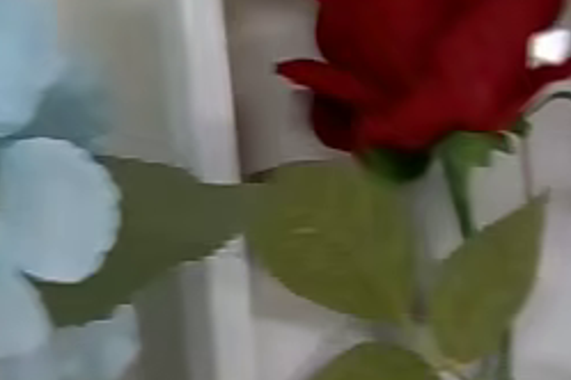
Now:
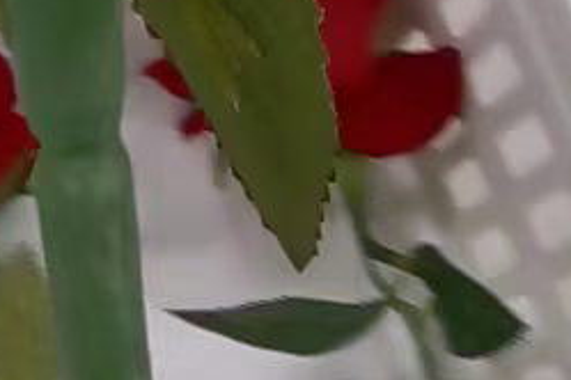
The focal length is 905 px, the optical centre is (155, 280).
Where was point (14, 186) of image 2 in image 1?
[517, 122]
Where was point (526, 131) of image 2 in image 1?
out of view
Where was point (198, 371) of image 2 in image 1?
out of view
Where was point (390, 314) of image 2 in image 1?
out of view
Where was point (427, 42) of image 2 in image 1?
out of view
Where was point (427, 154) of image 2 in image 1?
out of view
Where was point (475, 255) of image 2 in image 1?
out of view
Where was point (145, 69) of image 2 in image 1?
out of view
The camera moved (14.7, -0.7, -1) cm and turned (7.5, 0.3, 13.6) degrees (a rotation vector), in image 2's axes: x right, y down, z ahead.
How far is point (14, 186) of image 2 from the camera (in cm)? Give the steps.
Match in image 1: (517, 122)
Lens distortion: small
With the camera's turn undone = (517, 122) rotated by (-7.5, -0.3, -13.6) degrees = (472, 163)
Parallax in x = 472 - 14 = 458 px
Pixels from centre = 472 - 155 = 317 px
Depth = (focal length · move right - pixels from centre · move ahead) / parallax = (905 · 14.7 - 317 · (-1)) / 458 = (13303.5 - (-317)) / 458 = 13620.5 / 458 = 29.7 cm
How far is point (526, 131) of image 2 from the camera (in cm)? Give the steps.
Match in image 1: out of view, so can't triangulate
Depth by eye ≈ 27.6 cm
